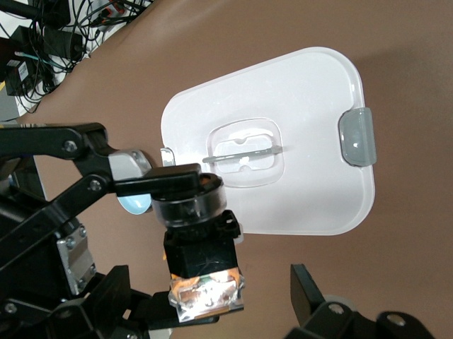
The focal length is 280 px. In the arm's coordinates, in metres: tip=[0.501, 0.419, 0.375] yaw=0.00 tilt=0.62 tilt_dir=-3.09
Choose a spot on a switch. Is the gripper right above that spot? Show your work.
Switch: at (199, 244)
Going straight down, the gripper lands at: (231, 255)
Gap right in the image ≈ -0.016 m
Gap up in the image ≈ 0.009 m
Image right, in the arm's axes = (cos(yaw), sin(yaw)) = (cos(0.00), sin(0.00)) = (1.000, 0.000)
Image up, in the arm's axes = (-sin(yaw), cos(yaw)) = (0.000, 1.000)
Move = gap right · image right + gap up · image up = -0.016 · (1.000, 0.000) + 0.009 · (0.000, 1.000) = (-0.016, 0.009) m
Target = tip + move = (0.501, 0.419) + (-0.016, 0.009) = (0.485, 0.428) m
Distance to move = √((-0.016)² + 0.009²) = 0.018 m
Lined up (within 0.02 m)? 0.018 < 0.02, so yes
